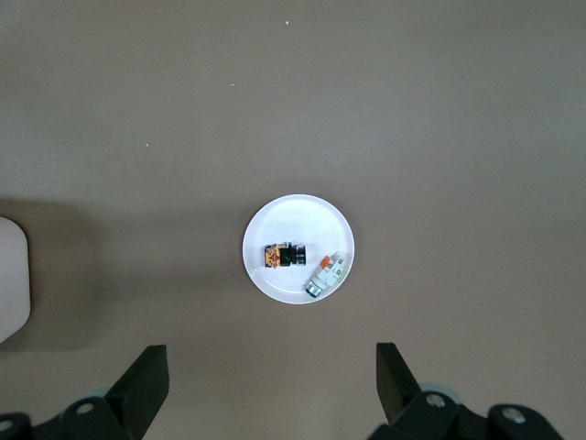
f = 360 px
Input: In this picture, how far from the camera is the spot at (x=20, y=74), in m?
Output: 0.544 metres.
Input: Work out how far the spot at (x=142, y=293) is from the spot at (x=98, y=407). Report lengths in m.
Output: 0.536 metres.
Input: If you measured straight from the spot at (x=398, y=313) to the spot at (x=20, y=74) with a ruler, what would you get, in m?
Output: 0.727 metres.
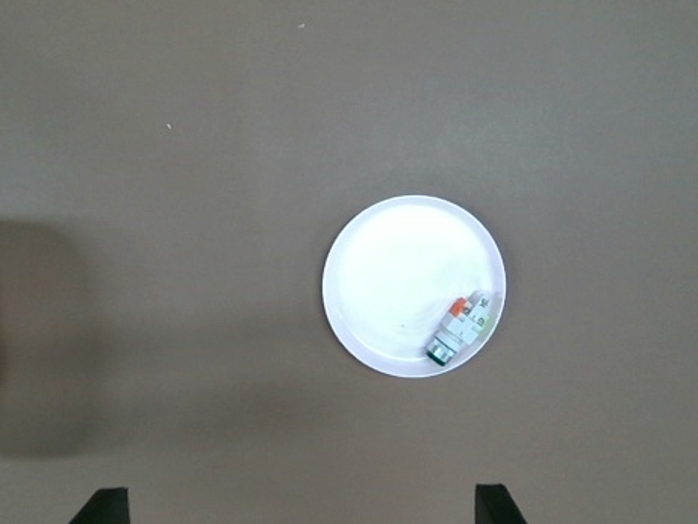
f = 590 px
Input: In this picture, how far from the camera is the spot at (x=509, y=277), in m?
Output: 0.607 metres.
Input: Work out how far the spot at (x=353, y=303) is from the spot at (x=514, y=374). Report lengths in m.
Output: 0.185 metres.
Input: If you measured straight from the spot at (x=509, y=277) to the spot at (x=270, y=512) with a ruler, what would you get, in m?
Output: 0.356 metres.
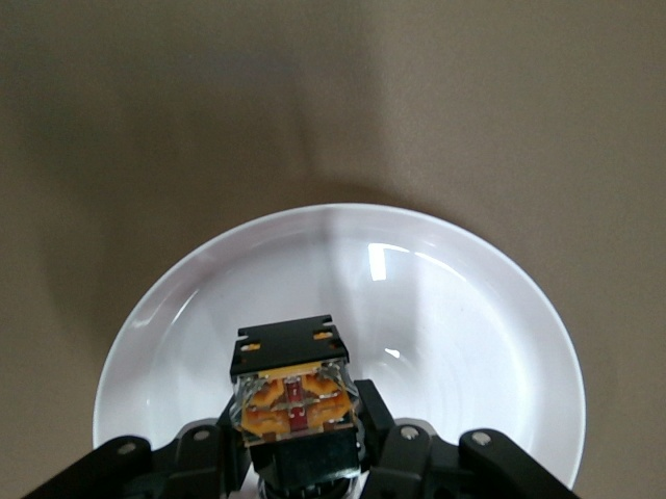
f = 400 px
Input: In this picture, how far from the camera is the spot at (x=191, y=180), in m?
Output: 0.145 metres.
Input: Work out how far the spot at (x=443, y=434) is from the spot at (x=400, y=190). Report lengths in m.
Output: 0.103 metres.
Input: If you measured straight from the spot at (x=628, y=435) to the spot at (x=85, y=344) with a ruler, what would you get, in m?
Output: 0.232 metres.
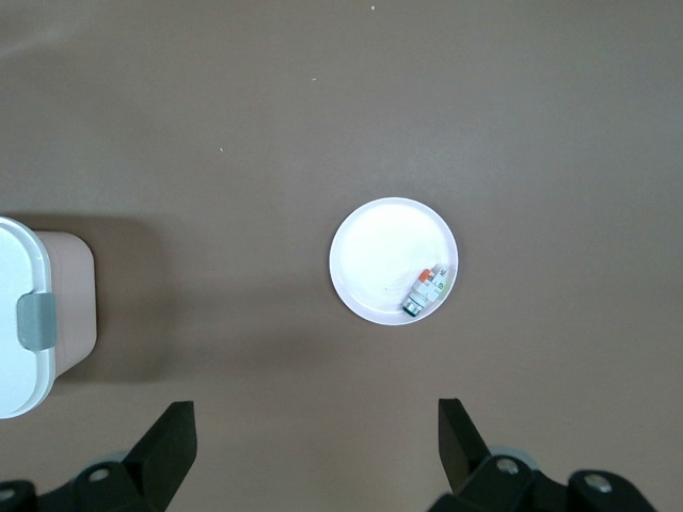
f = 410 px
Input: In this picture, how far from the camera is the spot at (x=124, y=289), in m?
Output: 0.617 metres.
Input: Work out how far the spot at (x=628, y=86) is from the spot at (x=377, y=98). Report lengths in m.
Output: 0.359 metres.
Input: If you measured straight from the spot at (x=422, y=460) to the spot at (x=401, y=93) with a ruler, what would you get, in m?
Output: 0.552 metres.
